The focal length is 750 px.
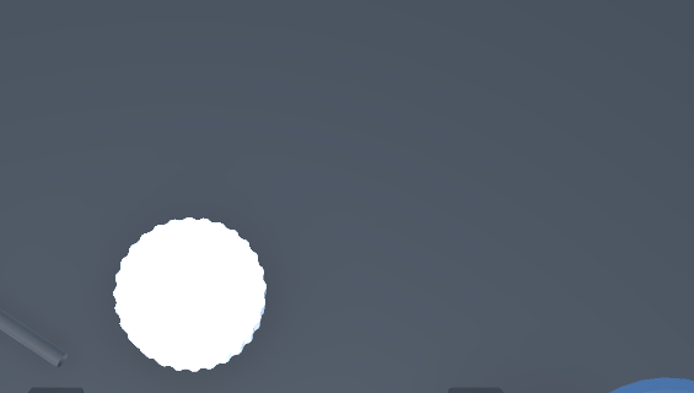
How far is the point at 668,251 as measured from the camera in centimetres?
32.5

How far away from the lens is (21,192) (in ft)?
0.978

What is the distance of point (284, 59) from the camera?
0.333 m

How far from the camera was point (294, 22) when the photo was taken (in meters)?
0.339

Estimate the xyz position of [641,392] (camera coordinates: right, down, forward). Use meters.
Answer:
(0.075, 0.050, 0.198)

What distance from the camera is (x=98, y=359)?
0.921ft

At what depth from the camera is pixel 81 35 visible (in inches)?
12.78

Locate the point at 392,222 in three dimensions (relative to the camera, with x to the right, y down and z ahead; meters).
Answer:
(0.019, 0.011, 0.314)

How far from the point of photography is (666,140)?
0.342 metres

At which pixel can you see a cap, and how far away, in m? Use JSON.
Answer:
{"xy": [191, 294], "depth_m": 0.278}

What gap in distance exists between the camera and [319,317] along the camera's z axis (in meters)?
0.297

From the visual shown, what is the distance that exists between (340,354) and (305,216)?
58mm
